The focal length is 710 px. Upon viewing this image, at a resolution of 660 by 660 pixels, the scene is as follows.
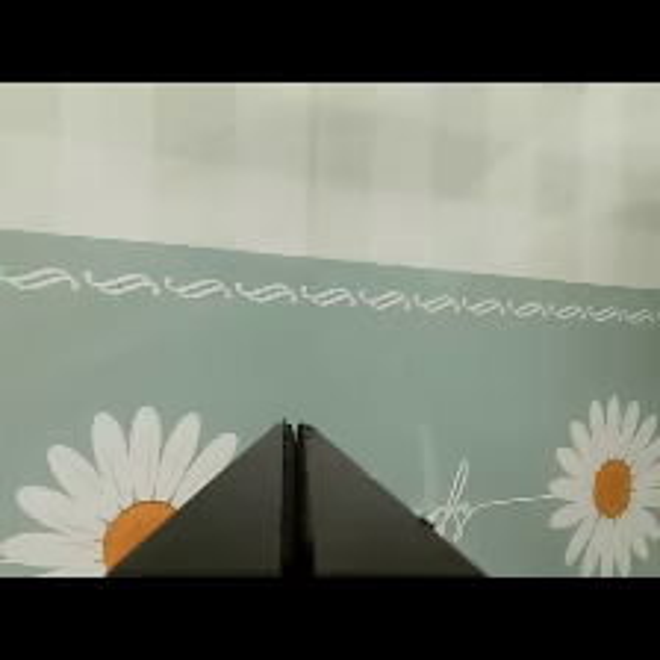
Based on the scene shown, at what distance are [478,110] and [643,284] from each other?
0.562ft

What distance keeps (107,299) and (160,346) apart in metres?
0.03

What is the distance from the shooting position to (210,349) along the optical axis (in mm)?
322

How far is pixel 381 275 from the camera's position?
36.7 cm

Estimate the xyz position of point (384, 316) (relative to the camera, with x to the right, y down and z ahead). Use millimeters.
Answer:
(40, -13, 368)

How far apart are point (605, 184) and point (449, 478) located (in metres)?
0.22

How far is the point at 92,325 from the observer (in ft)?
0.97

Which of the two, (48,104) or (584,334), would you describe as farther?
(584,334)

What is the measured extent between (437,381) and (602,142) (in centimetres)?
19.7

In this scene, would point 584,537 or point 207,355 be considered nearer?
point 207,355

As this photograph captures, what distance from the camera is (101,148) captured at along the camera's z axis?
29.6 centimetres

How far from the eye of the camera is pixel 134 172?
0.993 feet

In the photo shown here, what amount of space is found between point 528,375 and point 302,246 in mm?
167

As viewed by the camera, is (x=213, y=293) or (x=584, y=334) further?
(x=584, y=334)

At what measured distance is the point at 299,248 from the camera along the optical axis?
343mm

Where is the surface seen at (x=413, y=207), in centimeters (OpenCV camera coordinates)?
(5.6, -7.1, 37.6)

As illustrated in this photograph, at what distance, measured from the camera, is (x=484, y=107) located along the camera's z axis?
398 millimetres

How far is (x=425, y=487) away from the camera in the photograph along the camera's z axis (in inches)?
15.03

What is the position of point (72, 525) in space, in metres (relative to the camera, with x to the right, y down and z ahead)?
(-0.097, 0.076, 0.293)

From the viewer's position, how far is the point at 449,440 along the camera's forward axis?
38.9cm

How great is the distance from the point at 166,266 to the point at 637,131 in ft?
1.09
